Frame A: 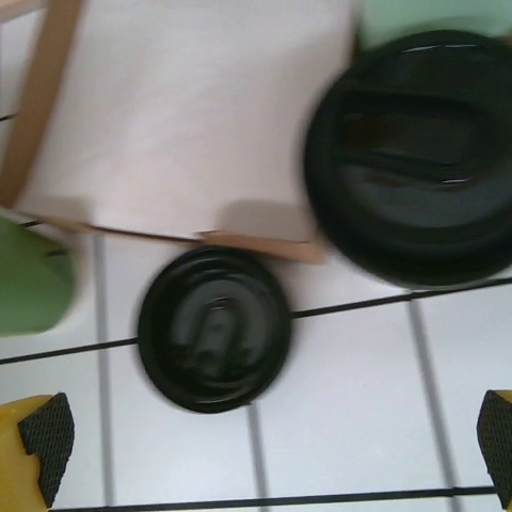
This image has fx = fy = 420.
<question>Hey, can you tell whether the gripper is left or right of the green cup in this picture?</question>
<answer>Right.</answer>
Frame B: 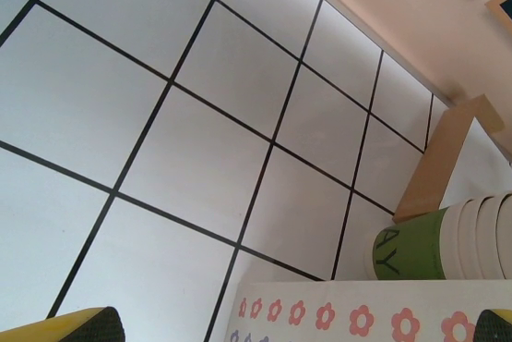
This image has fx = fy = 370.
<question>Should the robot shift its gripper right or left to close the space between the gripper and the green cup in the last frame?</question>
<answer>Right.</answer>
